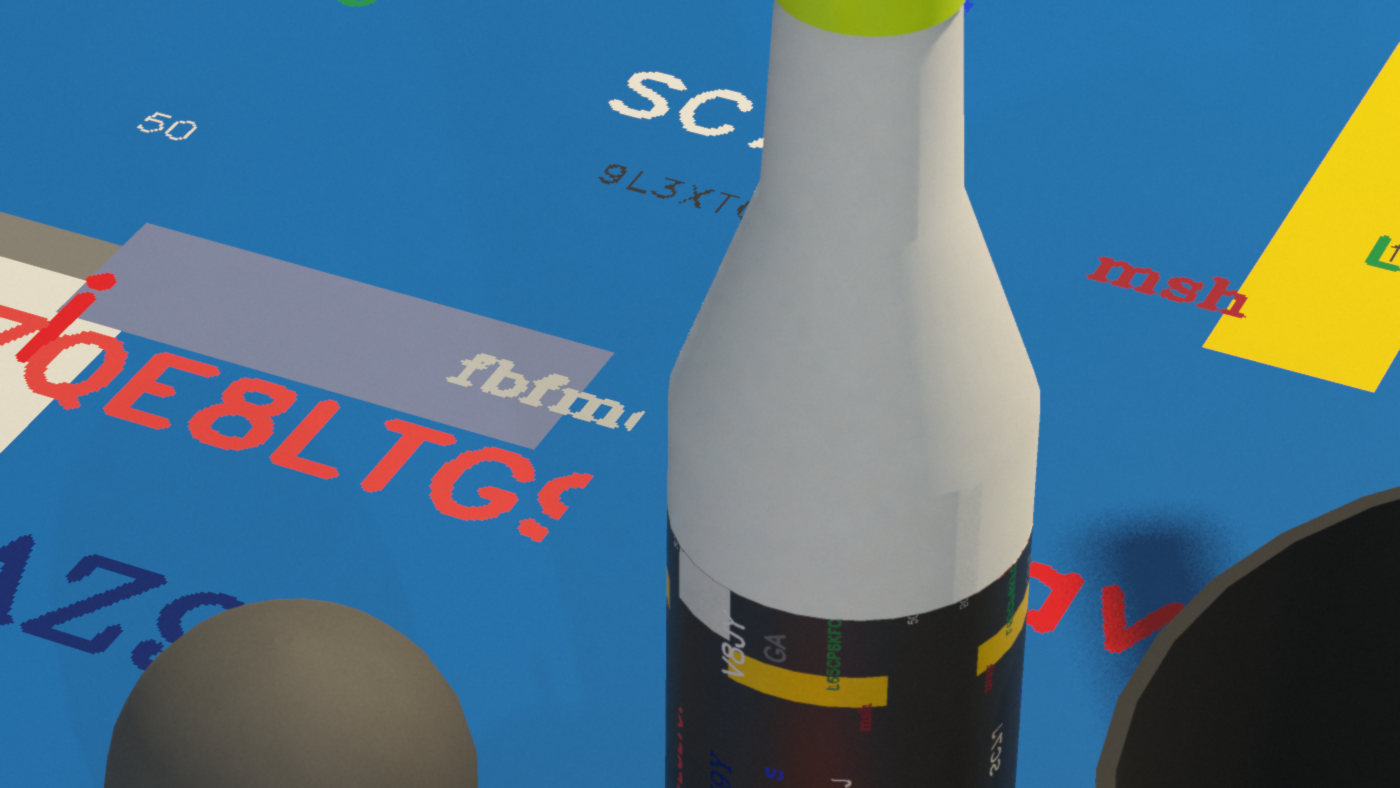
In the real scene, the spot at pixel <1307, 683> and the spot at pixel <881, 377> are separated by eleven centimetres, point to point.
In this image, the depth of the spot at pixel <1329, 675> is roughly seventy-five centimetres.
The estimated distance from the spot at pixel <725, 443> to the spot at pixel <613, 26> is thirty-nine centimetres.
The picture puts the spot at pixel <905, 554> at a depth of seventy-one centimetres.
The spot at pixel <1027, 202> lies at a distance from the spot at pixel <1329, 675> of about twenty-eight centimetres.
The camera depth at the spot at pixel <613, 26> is one hundred eight centimetres.
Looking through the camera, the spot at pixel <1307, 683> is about seventy-five centimetres away.
